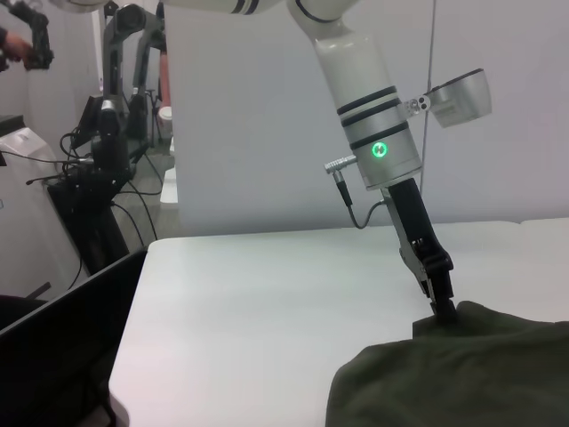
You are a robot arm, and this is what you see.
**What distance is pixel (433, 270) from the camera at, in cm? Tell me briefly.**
Roughly 54.3 centimetres.

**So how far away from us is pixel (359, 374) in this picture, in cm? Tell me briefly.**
45.6 centimetres or so.

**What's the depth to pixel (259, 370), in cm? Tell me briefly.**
48.8 centimetres or so.

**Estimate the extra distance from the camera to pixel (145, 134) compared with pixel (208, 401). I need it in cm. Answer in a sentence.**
I'd say 147.5 centimetres.

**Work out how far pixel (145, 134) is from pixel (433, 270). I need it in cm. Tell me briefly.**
Approximately 156.4 centimetres.

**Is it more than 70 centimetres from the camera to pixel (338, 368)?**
No

